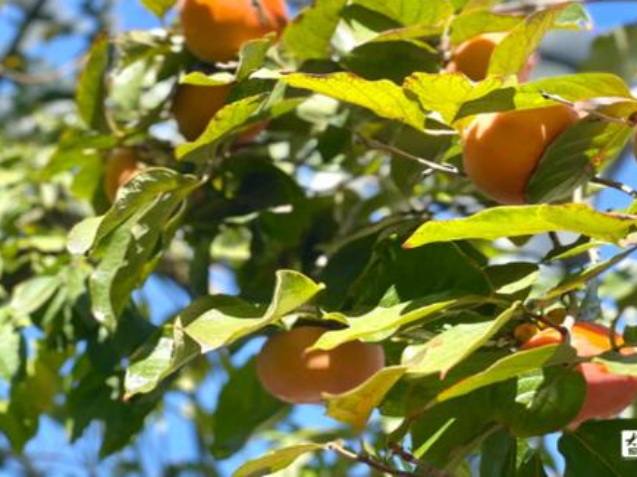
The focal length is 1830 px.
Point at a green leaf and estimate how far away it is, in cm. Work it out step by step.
Location: (524, 223)
Opposite edges: (404, 244), (630, 217)
Apparent size = √((630 - 404)² + (244 - 217)²) = 228 px
Real size ≈ 10.8 cm
Distance = focal length × real size / apparent size = 1830 × 10.8 / 228 = 86.7 cm
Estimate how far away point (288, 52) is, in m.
1.159
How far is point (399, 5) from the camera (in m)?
1.124
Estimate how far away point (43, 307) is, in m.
1.273
